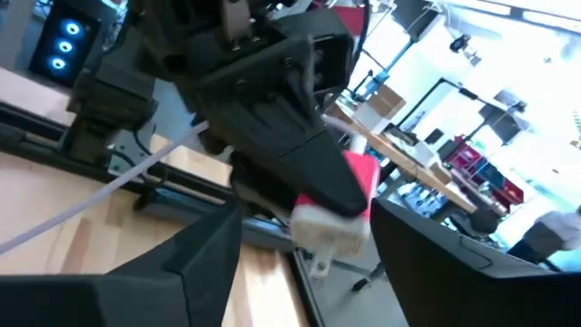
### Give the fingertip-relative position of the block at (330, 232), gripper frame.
right: 0.2 inches, down: 0.5 inches, forward: 0.2 inches

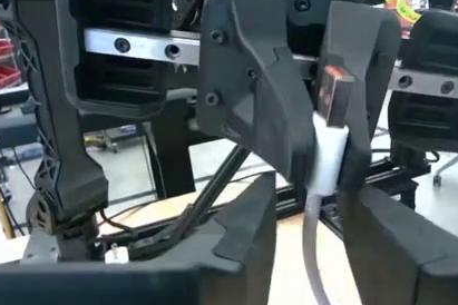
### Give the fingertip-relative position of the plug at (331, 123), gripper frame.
right: 0.2 inches, up: 0.9 inches, back: 0.2 inches

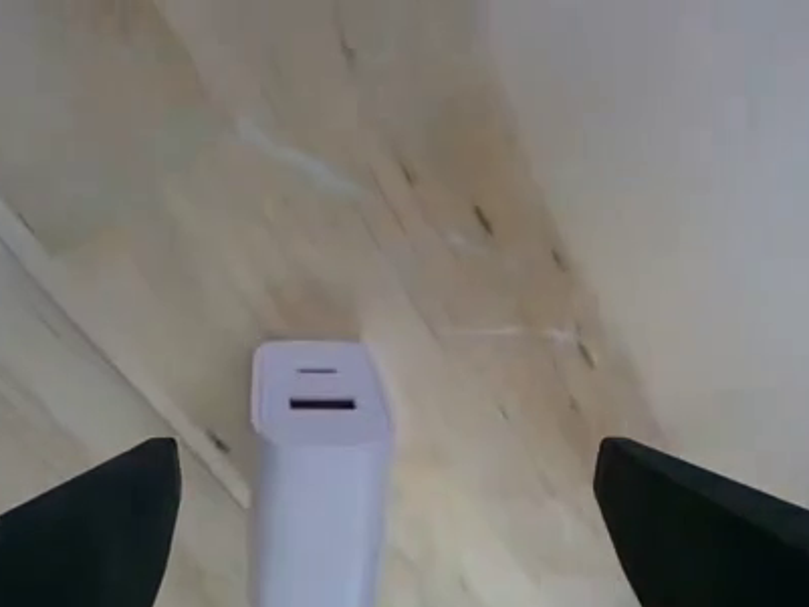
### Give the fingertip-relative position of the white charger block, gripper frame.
left: 0.7 inches, down: 0.3 inches, forward: 0.4 inches

